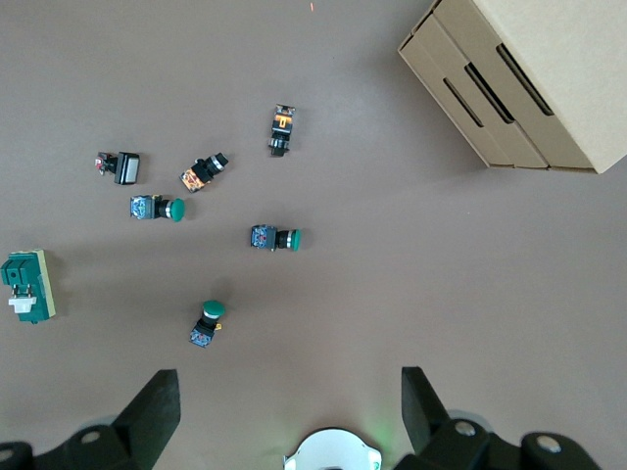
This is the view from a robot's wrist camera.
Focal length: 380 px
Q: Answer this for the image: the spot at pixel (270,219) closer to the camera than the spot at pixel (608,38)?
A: nope
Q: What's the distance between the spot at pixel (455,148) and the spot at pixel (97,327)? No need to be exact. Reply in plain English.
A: About 69 cm, straight-line.
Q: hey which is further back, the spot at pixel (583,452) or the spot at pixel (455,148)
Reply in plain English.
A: My answer is the spot at pixel (455,148).
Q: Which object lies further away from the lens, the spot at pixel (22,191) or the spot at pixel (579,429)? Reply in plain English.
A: The spot at pixel (579,429) is deeper.
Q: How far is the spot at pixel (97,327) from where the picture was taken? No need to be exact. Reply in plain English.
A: I'd say 68 cm.
